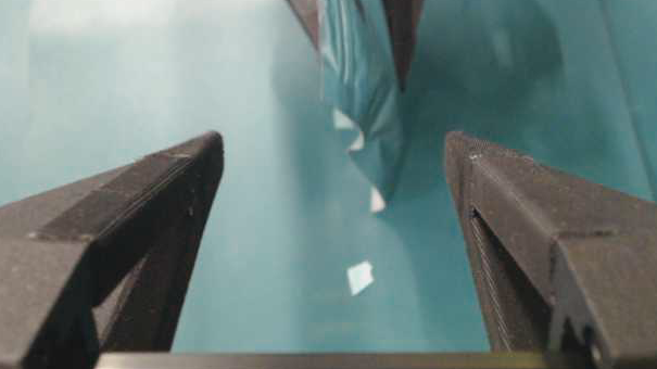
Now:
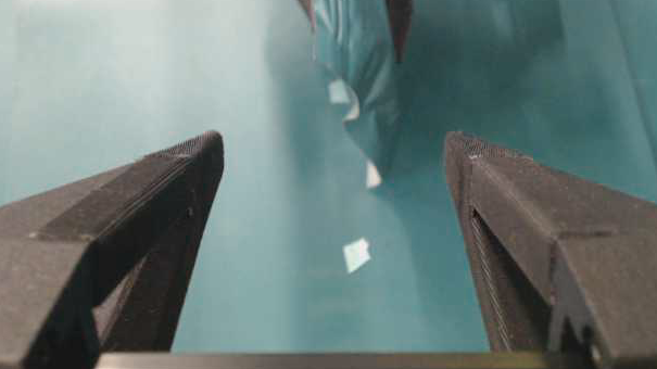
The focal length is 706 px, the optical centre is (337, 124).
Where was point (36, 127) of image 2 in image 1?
[46, 151]
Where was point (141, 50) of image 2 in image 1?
[150, 76]
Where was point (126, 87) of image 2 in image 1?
[135, 112]
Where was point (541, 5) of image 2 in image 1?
[540, 35]
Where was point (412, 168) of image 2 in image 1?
[415, 193]
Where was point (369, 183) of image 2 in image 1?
[373, 209]
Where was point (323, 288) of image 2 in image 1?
[327, 310]
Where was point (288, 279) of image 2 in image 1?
[293, 301]
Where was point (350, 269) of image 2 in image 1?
[353, 291]
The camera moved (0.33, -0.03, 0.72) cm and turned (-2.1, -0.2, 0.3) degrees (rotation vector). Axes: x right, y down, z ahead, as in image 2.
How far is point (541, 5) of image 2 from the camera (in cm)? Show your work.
Same point in image 1: (540, 35)
Lens distortion: small
Without the rotation = (540, 35) rotated by (2.1, 0.2, -0.3) degrees = (543, 7)
Shift in x = 543 − 541 = 2 px, too small to triangulate
Depth by eye ≈ 31.2 cm
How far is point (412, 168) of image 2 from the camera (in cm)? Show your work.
Same point in image 1: (415, 193)
Lens distortion: small
Without the rotation = (415, 193) rotated by (2.1, 0.2, -0.3) degrees = (418, 167)
Shift in x = 418 − 412 = 6 px, too small to triangulate
Depth by eye ≈ 28.9 cm
